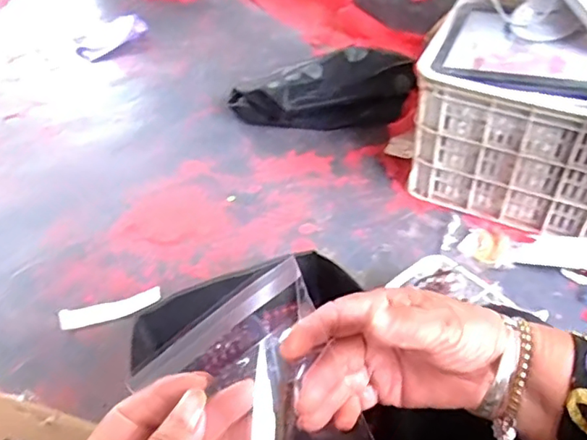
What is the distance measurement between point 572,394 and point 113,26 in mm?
1843

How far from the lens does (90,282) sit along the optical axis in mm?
1085

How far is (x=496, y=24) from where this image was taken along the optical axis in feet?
3.51

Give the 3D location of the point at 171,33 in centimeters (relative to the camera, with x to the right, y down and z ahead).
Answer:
(-39.2, -60.3, 183.6)

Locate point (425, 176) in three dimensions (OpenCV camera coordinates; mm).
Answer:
(273, -89, 1153)

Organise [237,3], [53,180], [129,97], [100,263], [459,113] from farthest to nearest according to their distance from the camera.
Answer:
1. [237,3]
2. [129,97]
3. [53,180]
4. [100,263]
5. [459,113]

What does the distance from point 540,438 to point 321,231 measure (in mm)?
827

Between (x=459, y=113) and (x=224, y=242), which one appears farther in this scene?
(x=224, y=242)

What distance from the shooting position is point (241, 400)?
27.4cm

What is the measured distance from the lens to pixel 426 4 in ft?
5.12

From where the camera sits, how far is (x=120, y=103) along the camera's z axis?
1520 mm

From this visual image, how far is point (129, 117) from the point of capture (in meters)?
1.47

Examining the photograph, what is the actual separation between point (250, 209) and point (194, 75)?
527mm

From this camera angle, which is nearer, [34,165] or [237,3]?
[34,165]

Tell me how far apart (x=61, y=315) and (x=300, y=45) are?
3.286ft

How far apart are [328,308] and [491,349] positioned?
9.9cm

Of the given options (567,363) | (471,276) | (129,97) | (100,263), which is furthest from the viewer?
(129,97)

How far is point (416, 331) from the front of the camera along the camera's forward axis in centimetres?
30.0

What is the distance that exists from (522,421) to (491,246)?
0.78 meters

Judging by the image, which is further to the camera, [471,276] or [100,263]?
[100,263]

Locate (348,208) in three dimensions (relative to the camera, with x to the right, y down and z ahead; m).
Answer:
(0.118, -0.026, 1.200)

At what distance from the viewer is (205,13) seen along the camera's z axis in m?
1.93

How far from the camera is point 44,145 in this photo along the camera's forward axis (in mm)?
1412
